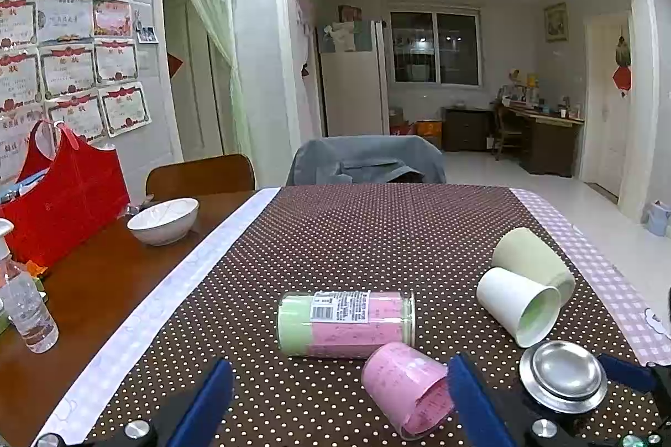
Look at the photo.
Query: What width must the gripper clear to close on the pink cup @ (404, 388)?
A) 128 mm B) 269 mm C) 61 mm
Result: C)
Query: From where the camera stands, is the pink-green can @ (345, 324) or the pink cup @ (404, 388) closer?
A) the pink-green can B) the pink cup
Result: B)
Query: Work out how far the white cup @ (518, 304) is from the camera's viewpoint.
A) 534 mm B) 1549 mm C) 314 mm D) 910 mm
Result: C)
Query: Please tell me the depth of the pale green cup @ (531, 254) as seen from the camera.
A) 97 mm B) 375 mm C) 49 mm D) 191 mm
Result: B)
